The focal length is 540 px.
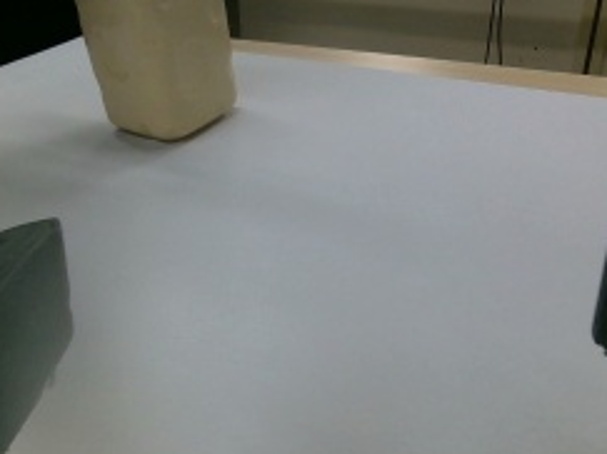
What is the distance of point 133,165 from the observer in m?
0.355

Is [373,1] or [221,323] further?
[373,1]

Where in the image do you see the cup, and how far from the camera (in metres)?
[156, 43], 0.335 metres

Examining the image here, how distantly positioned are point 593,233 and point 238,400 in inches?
7.08

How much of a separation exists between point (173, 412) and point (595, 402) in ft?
0.469

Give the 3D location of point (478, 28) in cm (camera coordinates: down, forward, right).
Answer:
(-51.9, 140.8, 45.5)

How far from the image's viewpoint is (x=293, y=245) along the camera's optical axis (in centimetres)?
27.0

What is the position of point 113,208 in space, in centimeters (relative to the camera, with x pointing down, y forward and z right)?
(-1.1, 31.4, -11.2)

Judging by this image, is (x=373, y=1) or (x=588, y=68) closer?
(x=588, y=68)

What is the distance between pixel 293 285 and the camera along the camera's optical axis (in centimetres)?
24.5

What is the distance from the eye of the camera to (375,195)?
301mm

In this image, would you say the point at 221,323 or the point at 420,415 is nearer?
the point at 420,415

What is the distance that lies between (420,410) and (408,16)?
1.468m

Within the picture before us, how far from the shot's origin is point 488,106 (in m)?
0.386

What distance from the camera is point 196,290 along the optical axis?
0.811ft

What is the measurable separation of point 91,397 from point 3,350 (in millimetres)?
145

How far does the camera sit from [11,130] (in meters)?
0.426

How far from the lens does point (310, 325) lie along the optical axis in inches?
8.84
